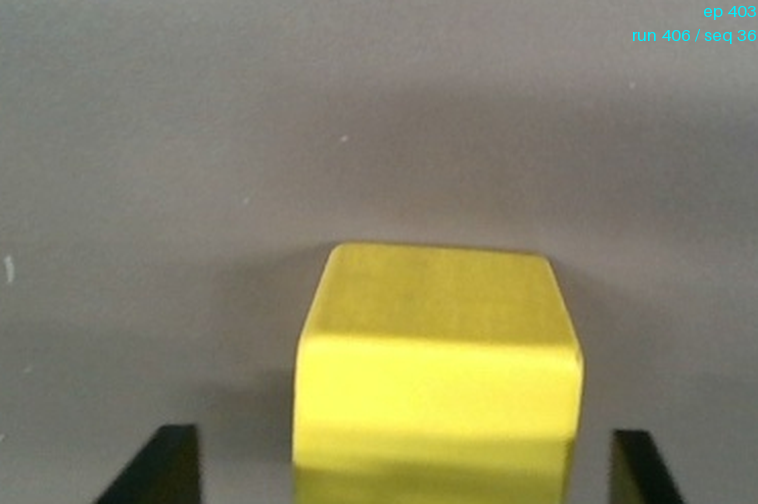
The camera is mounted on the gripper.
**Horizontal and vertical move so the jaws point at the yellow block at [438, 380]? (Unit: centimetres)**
About 0.6 cm to the right and 2.6 cm up.

